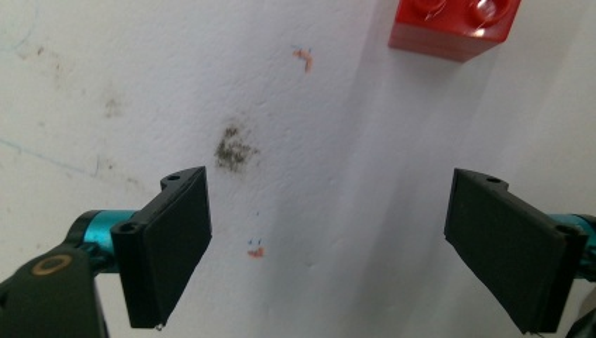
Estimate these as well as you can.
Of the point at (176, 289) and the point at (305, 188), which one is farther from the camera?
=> point at (305, 188)
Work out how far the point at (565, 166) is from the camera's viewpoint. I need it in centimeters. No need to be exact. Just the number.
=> 11
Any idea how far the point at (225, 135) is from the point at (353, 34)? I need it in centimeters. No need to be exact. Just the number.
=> 7
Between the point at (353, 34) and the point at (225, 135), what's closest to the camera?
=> point at (353, 34)
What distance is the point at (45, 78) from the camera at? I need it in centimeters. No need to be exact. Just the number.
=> 17
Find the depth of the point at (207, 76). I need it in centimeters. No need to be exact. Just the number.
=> 14
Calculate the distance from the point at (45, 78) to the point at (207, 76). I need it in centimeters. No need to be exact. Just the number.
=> 10
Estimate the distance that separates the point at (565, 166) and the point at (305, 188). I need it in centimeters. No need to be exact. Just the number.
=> 10
